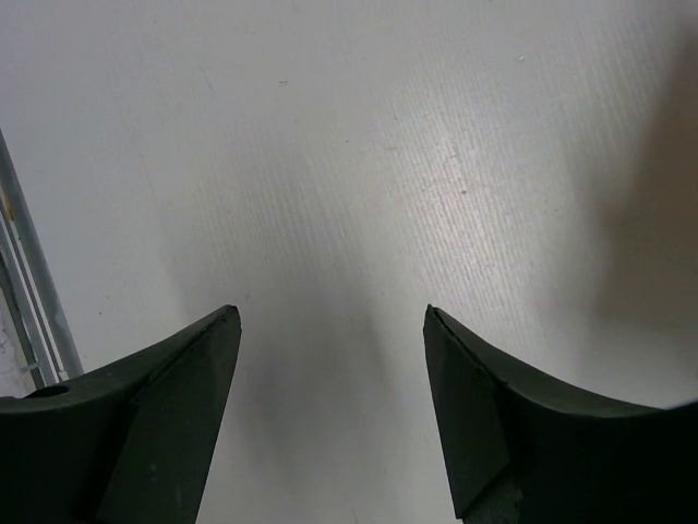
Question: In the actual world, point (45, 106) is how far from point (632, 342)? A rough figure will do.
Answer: approx 43 centimetres

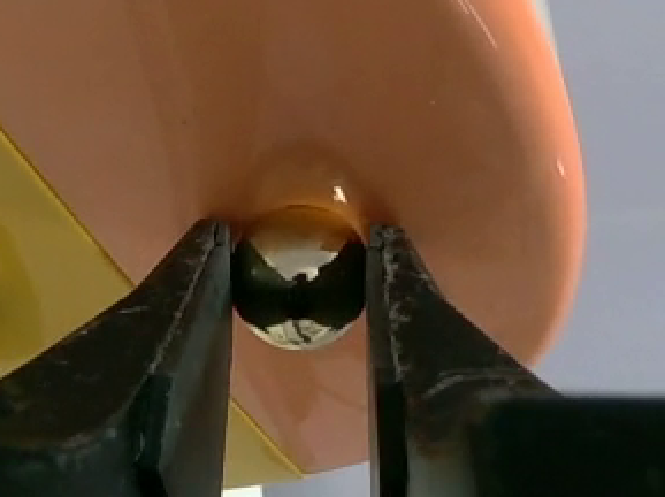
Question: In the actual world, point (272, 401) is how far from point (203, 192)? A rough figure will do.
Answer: approx 7 centimetres

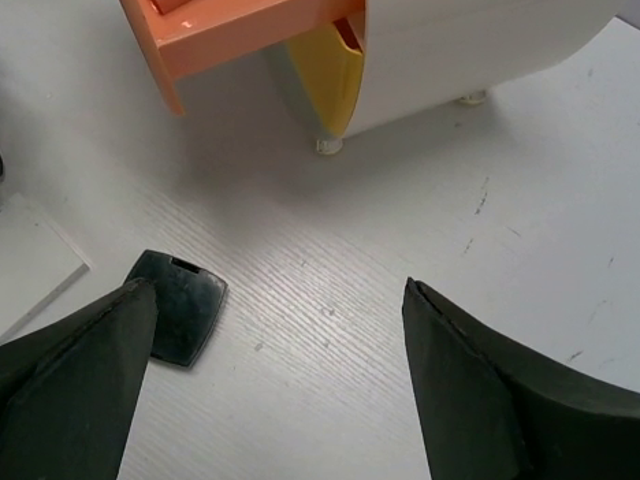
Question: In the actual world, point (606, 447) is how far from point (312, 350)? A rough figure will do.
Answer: approx 33 centimetres

